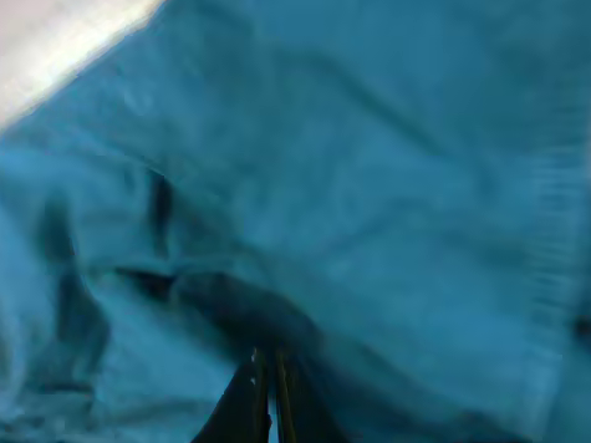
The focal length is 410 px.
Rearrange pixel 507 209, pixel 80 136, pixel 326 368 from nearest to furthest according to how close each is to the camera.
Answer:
pixel 507 209 → pixel 326 368 → pixel 80 136

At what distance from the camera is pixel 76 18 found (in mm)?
228

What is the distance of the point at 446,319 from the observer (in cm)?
15.7

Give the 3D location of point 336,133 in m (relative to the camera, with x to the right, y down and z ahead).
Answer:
(0.017, -0.037, 0.171)

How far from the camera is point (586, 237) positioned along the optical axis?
0.477 ft

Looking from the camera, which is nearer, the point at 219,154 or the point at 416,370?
the point at 416,370

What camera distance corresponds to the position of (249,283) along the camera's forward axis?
18.7 centimetres

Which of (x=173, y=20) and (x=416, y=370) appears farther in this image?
(x=173, y=20)

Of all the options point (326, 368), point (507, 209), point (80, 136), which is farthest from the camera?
point (80, 136)

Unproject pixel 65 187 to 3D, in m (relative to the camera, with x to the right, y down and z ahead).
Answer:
(-0.140, -0.021, 0.238)

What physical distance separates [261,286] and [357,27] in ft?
0.387

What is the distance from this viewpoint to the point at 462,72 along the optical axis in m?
0.152

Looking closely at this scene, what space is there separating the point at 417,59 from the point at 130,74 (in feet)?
0.472

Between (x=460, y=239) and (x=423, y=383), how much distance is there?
60 mm

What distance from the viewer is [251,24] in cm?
18.3

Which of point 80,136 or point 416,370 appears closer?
point 416,370

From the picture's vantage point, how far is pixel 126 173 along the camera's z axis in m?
0.216

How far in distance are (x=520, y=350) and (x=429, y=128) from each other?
90 millimetres

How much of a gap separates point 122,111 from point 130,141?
0.054ft

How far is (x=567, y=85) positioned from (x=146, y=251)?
19.8cm

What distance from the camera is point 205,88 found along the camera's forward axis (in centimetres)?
19.2

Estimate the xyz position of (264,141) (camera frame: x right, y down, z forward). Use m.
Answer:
(-0.014, -0.036, 0.183)

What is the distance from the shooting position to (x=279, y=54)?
7.06 inches
